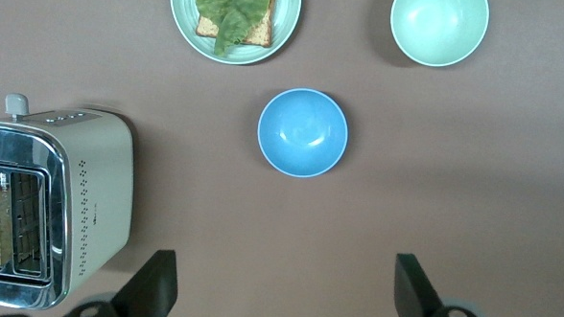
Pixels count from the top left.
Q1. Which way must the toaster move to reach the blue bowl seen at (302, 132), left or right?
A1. right

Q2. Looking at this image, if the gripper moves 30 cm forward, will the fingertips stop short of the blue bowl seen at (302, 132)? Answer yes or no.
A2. Yes.

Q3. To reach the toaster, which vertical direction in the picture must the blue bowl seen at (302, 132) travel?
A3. down

